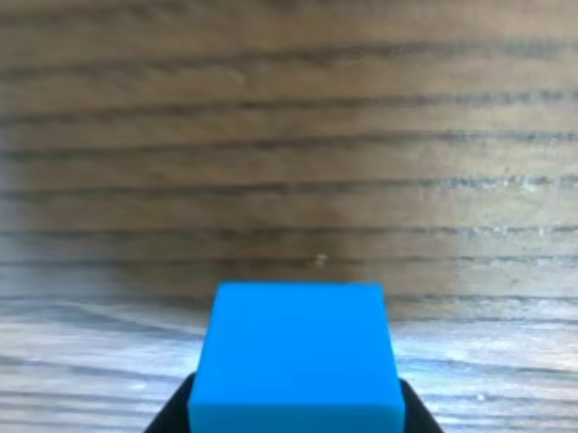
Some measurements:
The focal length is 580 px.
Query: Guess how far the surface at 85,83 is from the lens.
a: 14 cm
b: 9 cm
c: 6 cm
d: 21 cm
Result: b
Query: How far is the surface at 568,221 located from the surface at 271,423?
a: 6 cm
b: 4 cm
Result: a
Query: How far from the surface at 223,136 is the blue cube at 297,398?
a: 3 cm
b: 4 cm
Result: b
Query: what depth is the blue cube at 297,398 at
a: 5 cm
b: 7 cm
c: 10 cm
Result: b
